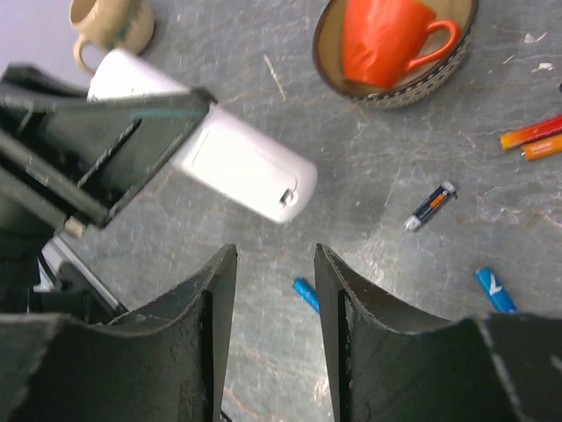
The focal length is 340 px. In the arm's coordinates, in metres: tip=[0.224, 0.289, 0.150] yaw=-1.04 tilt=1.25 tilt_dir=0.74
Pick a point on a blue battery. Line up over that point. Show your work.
Blue battery: at (490, 285)
Where the gripper would land: (372, 280)
Offset right in the picture ≈ 0.077 m
Offset up in the picture ≈ -0.009 m
Picture right, in the arm's axes = (cos(yaw), sin(yaw)) = (cos(-1.04), sin(-1.04)) = (0.506, -0.862)
Picture up, in the arm's axes = (-sin(yaw), cos(yaw)) = (0.862, 0.506)
Move = offset right × picture right + offset up × picture up = 0.077 × (0.506, -0.862) + (-0.009) × (0.862, 0.506) = (0.031, -0.071) m
Goal = tip + move = (0.224, 0.289) + (0.031, -0.071) = (0.255, 0.218) m
Length of the move = √(0.031² + (-0.071)²) = 0.077 m
Already lined up (within 0.02 m)? 0.077 ≥ 0.02, so no
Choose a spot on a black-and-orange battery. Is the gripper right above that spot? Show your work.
Black-and-orange battery: at (445, 191)
Where the gripper would land: (372, 280)
Offset right in the picture ≈ 0.061 m
Offset up in the picture ≈ 0.056 m
Picture right, in the arm's axes = (cos(yaw), sin(yaw)) = (cos(-1.04), sin(-1.04)) = (0.506, -0.862)
Picture up, in the arm's axes = (-sin(yaw), cos(yaw)) = (0.862, 0.506)
Move = offset right × picture right + offset up × picture up = 0.061 × (0.506, -0.862) + 0.056 × (0.862, 0.506) = (0.079, -0.024) m
Goal = tip + move = (0.224, 0.289) + (0.079, -0.024) = (0.303, 0.265) m
Length of the move = √(0.079² + (-0.024)²) = 0.083 m
Lined up (within 0.02 m)? 0.083 ≥ 0.02, so no
